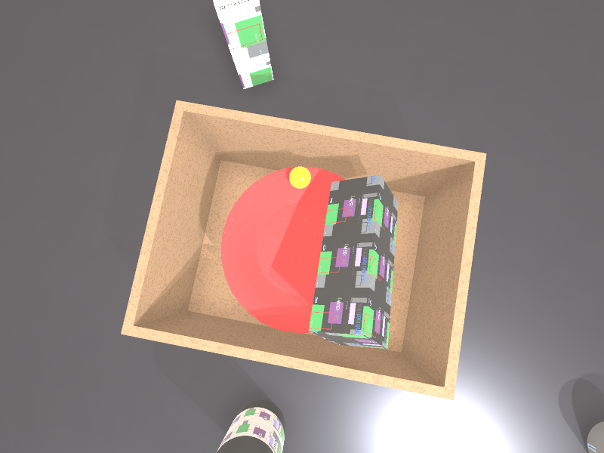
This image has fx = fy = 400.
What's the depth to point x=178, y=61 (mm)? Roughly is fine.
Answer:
Approximately 756 millimeters.
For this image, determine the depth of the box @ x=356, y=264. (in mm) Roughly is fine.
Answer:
Approximately 458 millimeters.
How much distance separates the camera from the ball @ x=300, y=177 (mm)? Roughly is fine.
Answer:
Approximately 537 millimeters.
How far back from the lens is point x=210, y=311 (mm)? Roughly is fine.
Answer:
Approximately 692 millimeters.
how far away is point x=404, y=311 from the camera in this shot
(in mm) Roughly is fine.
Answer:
Approximately 686 millimeters.
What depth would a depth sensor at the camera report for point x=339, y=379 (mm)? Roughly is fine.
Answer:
Approximately 677 millimeters.
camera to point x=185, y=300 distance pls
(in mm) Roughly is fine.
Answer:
Approximately 667 millimeters.
